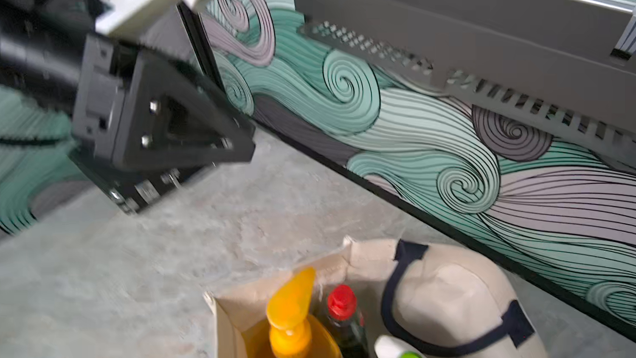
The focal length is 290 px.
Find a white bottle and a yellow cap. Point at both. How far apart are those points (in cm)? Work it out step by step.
White bottle: at (392, 351), depth: about 28.8 cm
Yellow cap: at (287, 310), depth: about 22.8 cm
Offset in the image plane: about 10.6 cm
Depth offset = 28.8 - 22.8 = 6.0 cm
Straight-line distance = sqrt(offset in the image plane^2 + depth offset^2) = sqrt(10.6^2 + 6.0^2) = 12.2 cm
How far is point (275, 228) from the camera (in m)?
0.59
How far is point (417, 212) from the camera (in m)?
0.65
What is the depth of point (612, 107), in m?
0.22
